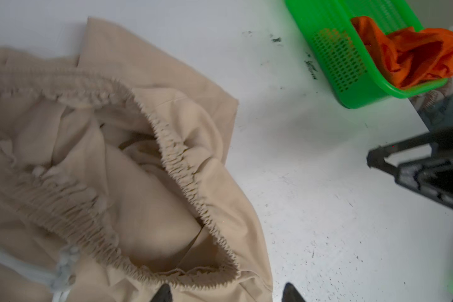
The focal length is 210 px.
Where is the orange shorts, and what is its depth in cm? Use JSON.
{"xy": [415, 54], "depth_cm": 36.6}
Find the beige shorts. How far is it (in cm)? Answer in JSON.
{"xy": [153, 200], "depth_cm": 22.1}
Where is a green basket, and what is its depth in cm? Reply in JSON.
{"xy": [336, 62], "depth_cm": 41.9}
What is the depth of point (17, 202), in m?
0.152
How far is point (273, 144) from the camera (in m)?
0.353
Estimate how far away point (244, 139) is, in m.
0.337
